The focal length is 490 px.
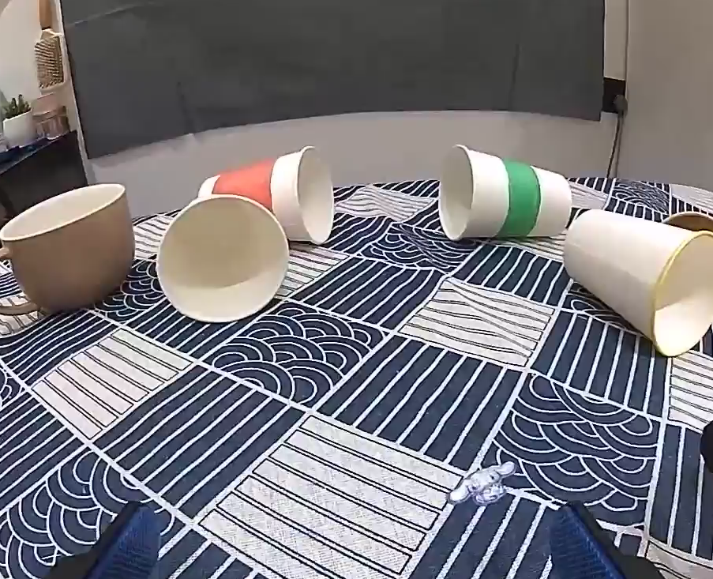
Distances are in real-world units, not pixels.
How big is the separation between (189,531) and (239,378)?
0.090 m

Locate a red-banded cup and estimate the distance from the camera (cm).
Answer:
[278, 193], 33.7 cm

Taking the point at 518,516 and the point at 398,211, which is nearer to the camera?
the point at 518,516

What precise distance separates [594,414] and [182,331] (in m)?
0.229

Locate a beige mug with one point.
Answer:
(68, 245)

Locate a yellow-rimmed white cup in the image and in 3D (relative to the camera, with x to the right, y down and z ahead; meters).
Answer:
[654, 276], at (0.152, -0.012, 0.217)

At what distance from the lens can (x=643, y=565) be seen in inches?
2.75

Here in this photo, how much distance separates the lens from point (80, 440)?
0.196 metres

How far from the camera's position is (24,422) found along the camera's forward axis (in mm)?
206

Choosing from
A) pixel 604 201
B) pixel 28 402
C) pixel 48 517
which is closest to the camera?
pixel 48 517

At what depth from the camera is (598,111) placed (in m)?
1.026

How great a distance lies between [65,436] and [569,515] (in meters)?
0.218

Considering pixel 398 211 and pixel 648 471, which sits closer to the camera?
pixel 648 471

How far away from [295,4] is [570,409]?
90.7 centimetres

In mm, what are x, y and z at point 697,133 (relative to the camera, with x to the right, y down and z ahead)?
(701, -359, 799)

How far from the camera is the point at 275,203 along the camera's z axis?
0.340 meters

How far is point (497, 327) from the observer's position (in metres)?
0.264

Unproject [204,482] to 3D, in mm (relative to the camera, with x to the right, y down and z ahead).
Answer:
(-61, 75, 176)

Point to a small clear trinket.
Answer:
[481,484]

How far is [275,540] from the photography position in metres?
0.152

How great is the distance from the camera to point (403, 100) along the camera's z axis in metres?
0.961

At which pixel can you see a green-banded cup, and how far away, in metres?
[502, 193], 0.337 metres
